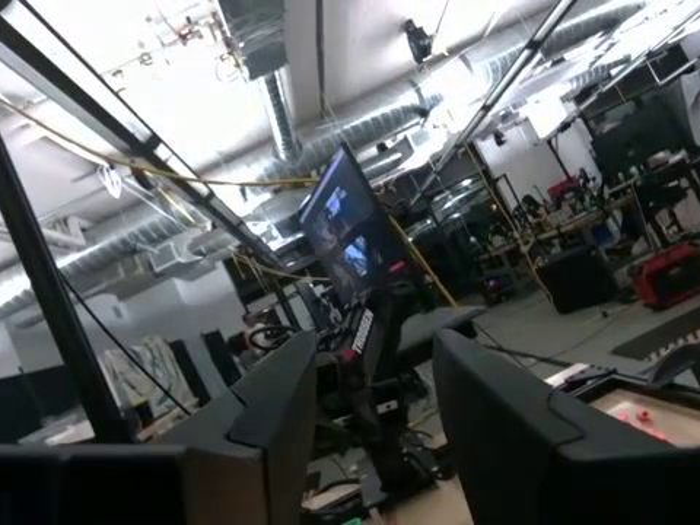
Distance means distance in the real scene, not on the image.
(1) need distance the point at column 200, row 323 to the point at column 487, row 59
Answer in a sentence.
Solution: My estimate is 3.79 m.
(2) What is the Euclidean distance between the point at column 223, row 164 and the point at column 201, row 190? Tell me briefly.
Solution: About 0.35 m.
(3) How distant is the point at column 547, row 193 from the point at column 490, row 63? Tell me briefly.
Solution: Somewhere around 1.42 m.
